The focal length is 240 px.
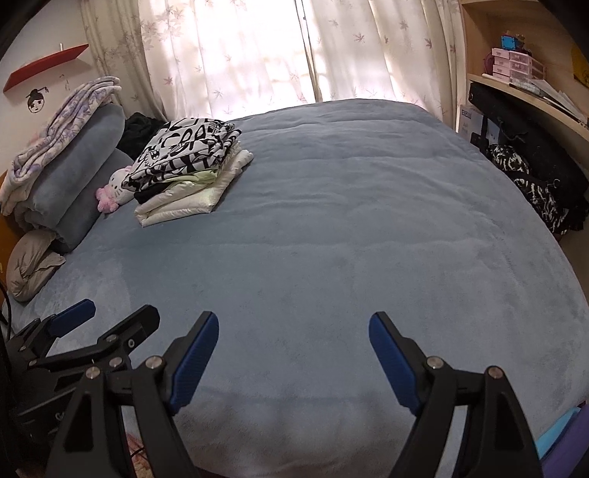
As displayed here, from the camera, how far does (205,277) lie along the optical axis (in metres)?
0.391

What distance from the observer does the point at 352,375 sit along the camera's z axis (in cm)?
23.7

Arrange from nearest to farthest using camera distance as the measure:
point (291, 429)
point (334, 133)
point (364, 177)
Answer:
point (291, 429) < point (364, 177) < point (334, 133)

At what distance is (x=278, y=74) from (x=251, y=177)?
933 millimetres

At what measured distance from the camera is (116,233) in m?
0.601

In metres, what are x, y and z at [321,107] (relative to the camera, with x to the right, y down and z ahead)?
(0.140, -0.695, 1.099)

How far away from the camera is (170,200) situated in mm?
561

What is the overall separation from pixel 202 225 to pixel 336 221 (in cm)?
30.3

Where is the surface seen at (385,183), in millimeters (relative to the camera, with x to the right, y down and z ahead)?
(212, -132, 511)

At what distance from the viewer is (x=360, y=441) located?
17.7 cm

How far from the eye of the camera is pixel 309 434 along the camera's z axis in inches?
7.57

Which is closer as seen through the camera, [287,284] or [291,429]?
[291,429]

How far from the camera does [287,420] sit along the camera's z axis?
0.684 feet

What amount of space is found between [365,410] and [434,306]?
0.168m

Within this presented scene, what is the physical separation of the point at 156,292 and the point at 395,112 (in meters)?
1.135

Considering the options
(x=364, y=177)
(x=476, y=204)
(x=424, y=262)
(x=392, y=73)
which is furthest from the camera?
(x=392, y=73)

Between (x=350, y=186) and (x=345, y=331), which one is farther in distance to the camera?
(x=350, y=186)

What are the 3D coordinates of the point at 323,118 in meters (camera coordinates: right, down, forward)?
(0.129, -0.544, 0.952)

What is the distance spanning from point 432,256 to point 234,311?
32.7cm

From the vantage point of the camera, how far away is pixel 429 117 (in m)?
0.849

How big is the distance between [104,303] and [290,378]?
0.453 meters

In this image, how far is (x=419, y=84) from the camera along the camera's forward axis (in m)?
0.962

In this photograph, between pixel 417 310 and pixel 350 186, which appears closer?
pixel 417 310
